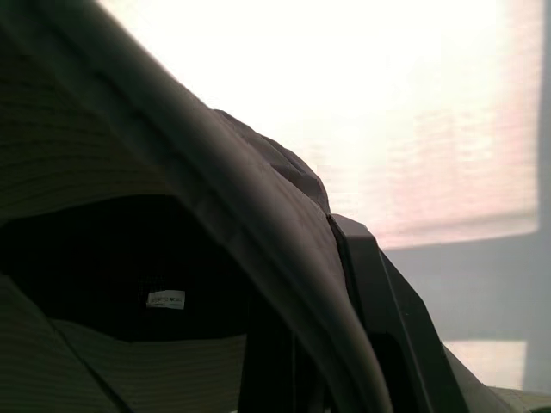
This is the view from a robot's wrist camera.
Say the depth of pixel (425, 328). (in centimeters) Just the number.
7.2

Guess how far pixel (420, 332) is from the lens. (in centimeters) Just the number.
6.6

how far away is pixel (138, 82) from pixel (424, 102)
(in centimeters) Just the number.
58.2

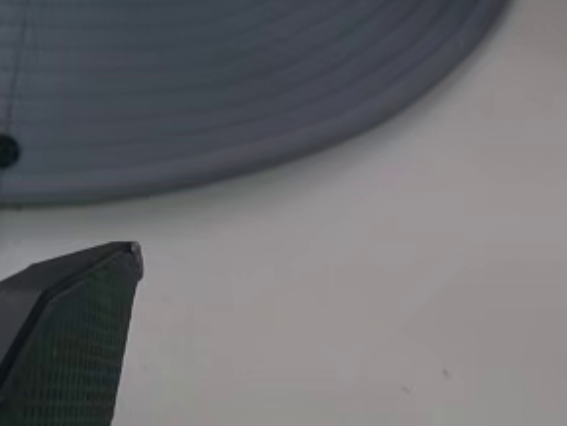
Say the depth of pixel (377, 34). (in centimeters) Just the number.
27.1

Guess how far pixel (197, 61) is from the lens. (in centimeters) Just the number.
24.7

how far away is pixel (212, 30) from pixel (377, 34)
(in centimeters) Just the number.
5.9

